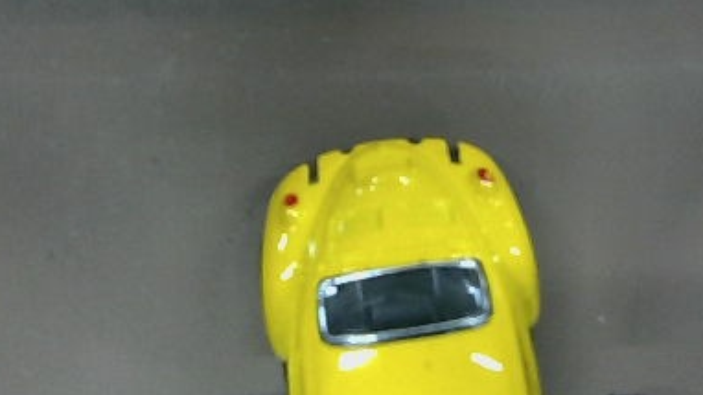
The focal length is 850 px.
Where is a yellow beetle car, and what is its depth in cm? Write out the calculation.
Pixel: (402, 274)
Edges: (287, 374), (532, 350)
Size in pixels = sqrt((532 - 287)^2 + (374 - 350)^2) = 246 px
Real size ≈ 3.9 cm
Distance from the camera = focal length * real size / size in pixels = 850 * 3.9 / 246 = 13.5 cm
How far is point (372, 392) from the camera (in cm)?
12.7
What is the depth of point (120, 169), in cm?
15.8
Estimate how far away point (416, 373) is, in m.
0.127
